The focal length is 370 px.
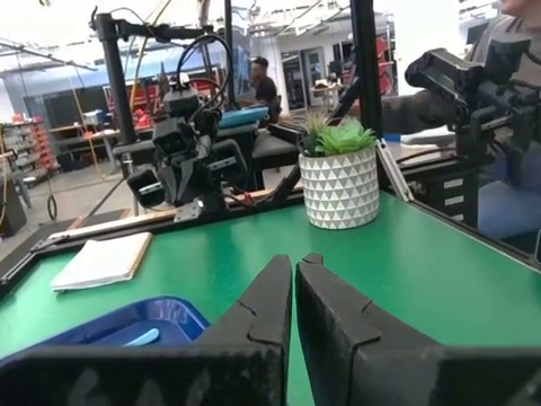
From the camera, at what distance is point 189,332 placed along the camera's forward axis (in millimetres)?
379

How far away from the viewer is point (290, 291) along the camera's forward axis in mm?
80

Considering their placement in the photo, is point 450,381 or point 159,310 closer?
point 450,381

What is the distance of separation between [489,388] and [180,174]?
22.81 inches

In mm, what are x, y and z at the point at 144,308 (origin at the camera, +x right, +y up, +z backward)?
(-147, -123, -420)

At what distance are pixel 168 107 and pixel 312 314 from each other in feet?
1.914

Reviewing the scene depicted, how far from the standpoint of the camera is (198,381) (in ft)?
0.114

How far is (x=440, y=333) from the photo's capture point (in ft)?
1.137

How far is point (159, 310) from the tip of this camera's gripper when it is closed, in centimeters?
35.5

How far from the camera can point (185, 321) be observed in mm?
391

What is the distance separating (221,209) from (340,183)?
274mm

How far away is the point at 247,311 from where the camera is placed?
0.230ft

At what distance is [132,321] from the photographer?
41.8cm

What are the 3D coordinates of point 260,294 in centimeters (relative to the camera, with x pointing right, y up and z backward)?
(-0.2, -2.0, -7.8)

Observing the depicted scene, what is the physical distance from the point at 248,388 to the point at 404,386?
0.020 metres

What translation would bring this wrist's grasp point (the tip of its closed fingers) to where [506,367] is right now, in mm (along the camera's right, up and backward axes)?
(16, 4, 74)

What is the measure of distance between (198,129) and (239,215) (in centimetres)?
23.6

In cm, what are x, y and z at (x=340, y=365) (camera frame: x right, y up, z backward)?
(1.2, -2.9, -6.5)

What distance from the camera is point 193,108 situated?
61.8cm

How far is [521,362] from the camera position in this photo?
0.116 feet

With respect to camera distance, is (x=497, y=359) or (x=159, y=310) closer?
(x=497, y=359)

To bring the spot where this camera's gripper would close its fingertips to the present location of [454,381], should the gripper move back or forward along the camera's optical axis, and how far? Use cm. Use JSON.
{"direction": "back", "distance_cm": 7.4}
